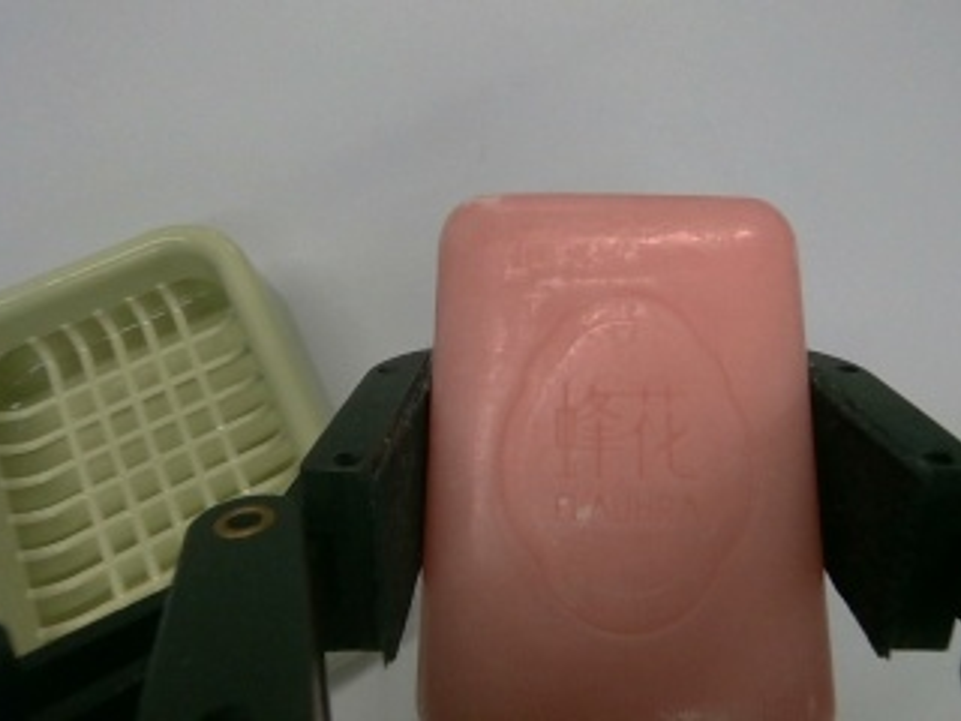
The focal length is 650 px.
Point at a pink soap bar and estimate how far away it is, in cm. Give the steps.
Location: (623, 605)
Endpoints: (430, 458), (812, 458)
Span in the image = 812 - 430 = 382 px
Actual span ≈ 4.8 cm
Depth = focal length * actual span / span in the image = 650 * 4.8 / 382 = 8.2 cm
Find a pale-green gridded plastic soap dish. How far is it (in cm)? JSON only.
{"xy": [118, 398], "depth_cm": 17.4}
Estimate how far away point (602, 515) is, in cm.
7.8
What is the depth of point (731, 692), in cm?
7.5
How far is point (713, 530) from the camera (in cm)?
7.8
